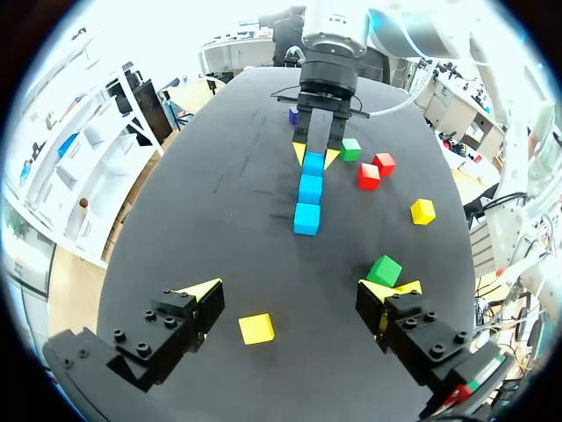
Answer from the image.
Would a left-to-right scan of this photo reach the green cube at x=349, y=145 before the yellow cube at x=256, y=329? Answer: no
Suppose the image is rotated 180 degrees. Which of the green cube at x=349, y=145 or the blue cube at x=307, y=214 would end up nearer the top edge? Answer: the blue cube
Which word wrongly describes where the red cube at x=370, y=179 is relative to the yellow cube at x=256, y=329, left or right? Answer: left
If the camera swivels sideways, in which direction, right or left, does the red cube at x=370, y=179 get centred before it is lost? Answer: right
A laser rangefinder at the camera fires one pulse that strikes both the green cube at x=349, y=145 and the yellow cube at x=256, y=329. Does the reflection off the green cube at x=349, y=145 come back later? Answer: yes
